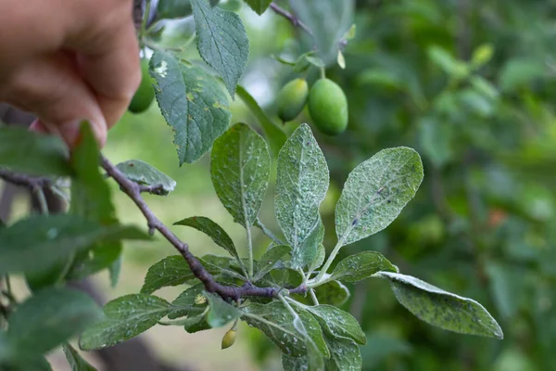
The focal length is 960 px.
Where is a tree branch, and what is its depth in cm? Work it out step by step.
Position in the image: (184, 247)
Edges: (101, 165), (270, 297)
Size in pixels = √((270 - 101)² + (297 - 165)²) = 214 px
True size ≈ 8.5 cm
Depth = focal length · true size / size in pixels = 960 · 8.5 / 214 = 38.1 cm
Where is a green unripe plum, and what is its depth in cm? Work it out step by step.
Position in the image: (328, 107)
Edges: (321, 79), (334, 134)
Size in pixels = √((334 - 321)² + (134 - 79)²) = 57 px
True size ≈ 2.9 cm
Depth = focal length · true size / size in pixels = 960 · 2.9 / 57 = 48.8 cm
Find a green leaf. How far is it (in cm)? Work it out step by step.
Position in the image: (300, 194)
Edges: (300, 125), (300, 266)
Size in pixels = 266 - 125 = 141 px
True size ≈ 5.9 cm
Depth = focal length · true size / size in pixels = 960 · 5.9 / 141 = 40.2 cm
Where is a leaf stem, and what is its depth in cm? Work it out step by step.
Position in the image: (249, 251)
Edges: (248, 225), (250, 279)
Size in pixels = √((250 - 248)² + (279 - 225)²) = 54 px
True size ≈ 2.2 cm
Depth = focal length · true size / size in pixels = 960 · 2.2 / 54 = 39.1 cm
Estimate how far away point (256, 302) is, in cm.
39.7
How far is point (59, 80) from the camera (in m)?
0.365
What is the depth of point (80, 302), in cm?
31.2
